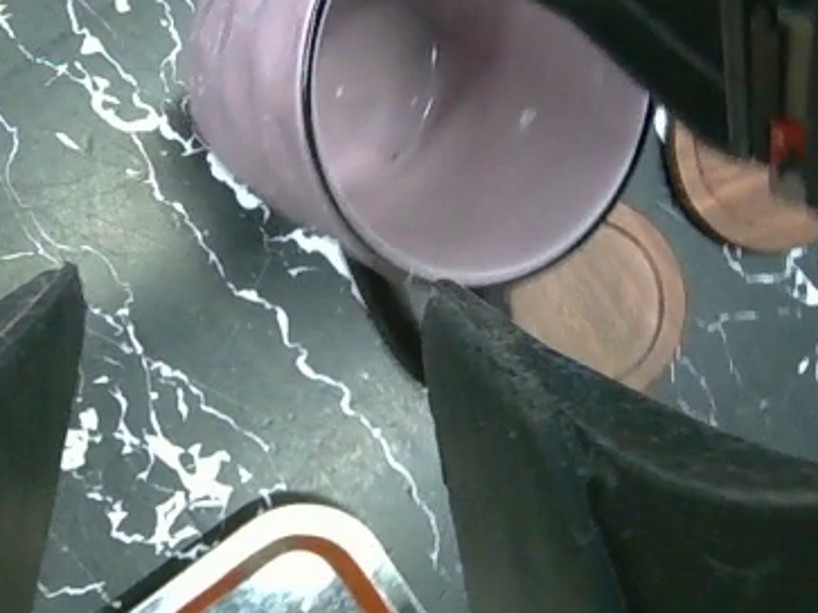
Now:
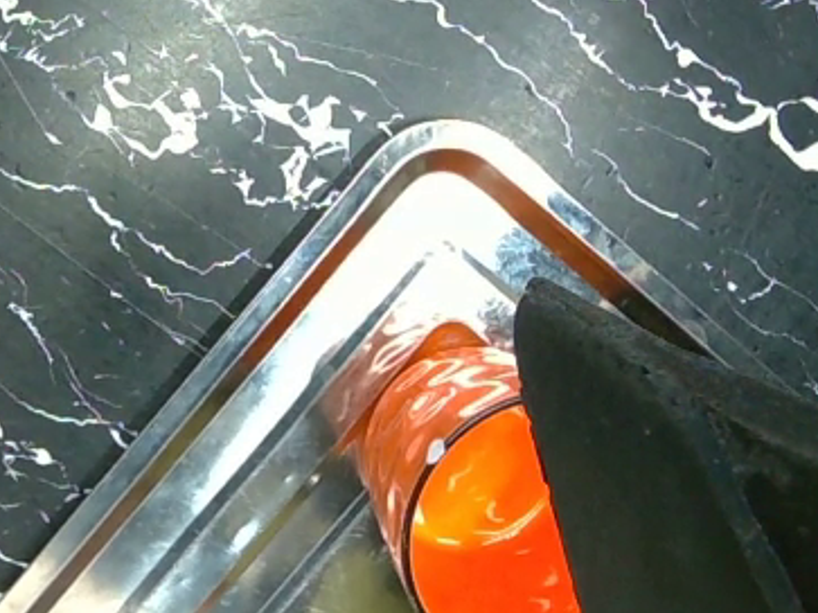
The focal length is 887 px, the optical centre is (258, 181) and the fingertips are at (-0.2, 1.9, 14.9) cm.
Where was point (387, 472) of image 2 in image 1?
out of view
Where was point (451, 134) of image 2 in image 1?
[326, 521]
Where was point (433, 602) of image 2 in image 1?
out of view
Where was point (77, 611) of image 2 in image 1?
out of view
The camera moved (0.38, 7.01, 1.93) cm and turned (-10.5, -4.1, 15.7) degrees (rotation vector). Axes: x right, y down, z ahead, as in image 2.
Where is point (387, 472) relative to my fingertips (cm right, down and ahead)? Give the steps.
Same point in image 1: out of view, so can't triangulate
Estimated depth ≈ 28.7 cm
Right of the camera = (x - centre x) · depth / focal length = (387 - 258) · 28.7 / 887 = 4.2 cm
Down from the camera = (y - centre y) · depth / focal length = (472 - 181) · 28.7 / 887 = 9.4 cm
From the fingertips = (right, down, depth) - fingertips = (4.2, 9.4, 28.7) - (-0.2, 1.9, 14.9) = (4.4, 7.5, 13.8) cm
Between the fingers? no
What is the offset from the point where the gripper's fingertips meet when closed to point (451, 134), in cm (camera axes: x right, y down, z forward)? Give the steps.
Same point in image 1: (326, 521)
Lens distortion: small
Without the rotation = (326, 521) rotated by (10.5, 4.1, -15.7) degrees = (450, 312)
Shift in y = 312 - 134 = 178 px
Pixels from centre = 312 - 181 = 131 px
Depth = (focal length · move down - pixels from centre · move ahead) / shift = (887 · 7.01 - 131 · 1.93) / 178 = (6217.87 - 252.83) / 178 = 5965.04 / 178 = 33.5 cm
Right of the camera = (x - centre x) · depth / focal length = (451 - 258) · 33.5 / 887 = 7.3 cm
Down from the camera = (y - centre y) · depth / focal length = (134 - 181) · 33.5 / 887 = -1.8 cm
From the fingertips = (right, down, depth) - fingertips = (7.3, -1.8, 33.5) - (-0.2, 1.9, 14.9) = (7.5, -3.7, 18.6) cm
Between the fingers? no
